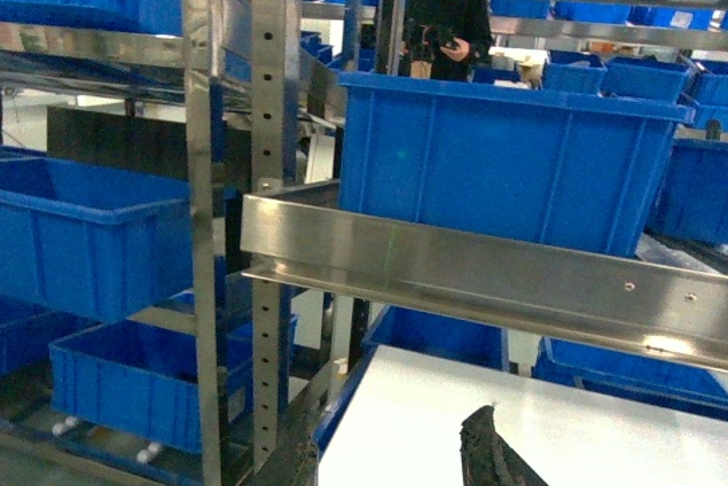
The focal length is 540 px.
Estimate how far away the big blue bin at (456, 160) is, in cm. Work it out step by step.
Actual size ≈ 32.2 cm
Edge pixels: (345, 149), (659, 180)
Size in the image = √((659 - 345)² + (180 - 149)²) = 316 px
Depth = focal length × actual size / size in the image = 540 × 32.2 / 316 = 55.0 cm
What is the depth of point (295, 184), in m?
0.782
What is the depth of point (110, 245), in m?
0.740
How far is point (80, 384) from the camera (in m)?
1.194
